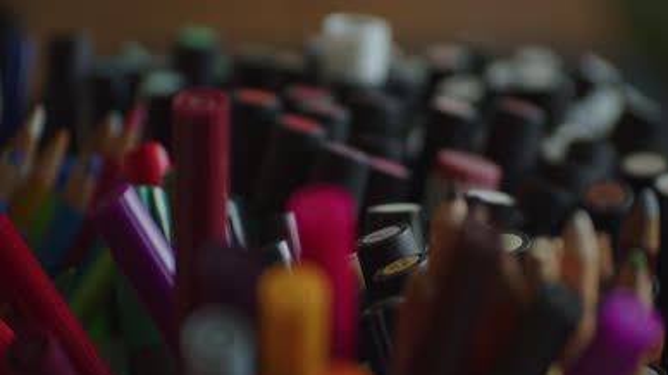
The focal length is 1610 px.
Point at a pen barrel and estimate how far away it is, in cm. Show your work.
Pixel: (198, 184)
Opposite edges: (183, 315), (205, 88)
Size in pixels = √((205 − 183)² + (315 − 88)²) = 228 px
True size ≈ 4.1 cm
Distance = focal length × true size ÷ size in pixels = 1610 × 4.1 ÷ 228 = 29.0 cm
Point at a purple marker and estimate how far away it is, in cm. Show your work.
Pixel: (140, 255)
Opposite edges: (112, 191), (176, 350)
Size in pixels = √((176 − 112)² + (350 − 191)²) = 171 px
True size ≈ 3.4 cm
Distance = focal length × true size ÷ size in pixels = 1610 × 3.4 ÷ 171 = 32.0 cm
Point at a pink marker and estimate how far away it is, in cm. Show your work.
Pixel: (331, 253)
Opposite edges: (317, 184), (352, 356)
Size in pixels = √((352 − 317)² + (356 − 184)²) = 176 px
True size ≈ 3.1 cm
Distance = focal length × true size ÷ size in pixels = 1610 × 3.1 ÷ 176 = 28.4 cm
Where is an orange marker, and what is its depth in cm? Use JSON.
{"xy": [295, 325], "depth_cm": 25.6}
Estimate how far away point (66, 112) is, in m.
0.505
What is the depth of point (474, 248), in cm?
26.1
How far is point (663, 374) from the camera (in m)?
0.338
